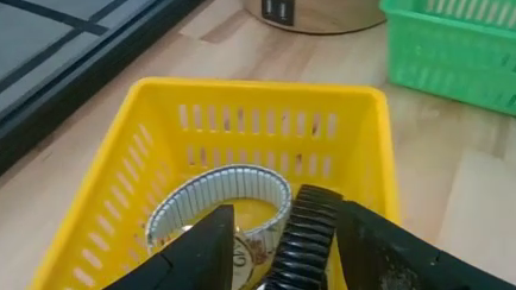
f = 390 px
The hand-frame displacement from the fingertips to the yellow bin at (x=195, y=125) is 1.5 inches left, 0.1 inches up and 3.3 inches forward.
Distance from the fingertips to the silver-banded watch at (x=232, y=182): 3.2 inches.
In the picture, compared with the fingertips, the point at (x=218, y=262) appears lower.
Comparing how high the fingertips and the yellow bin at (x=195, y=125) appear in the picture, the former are lower.
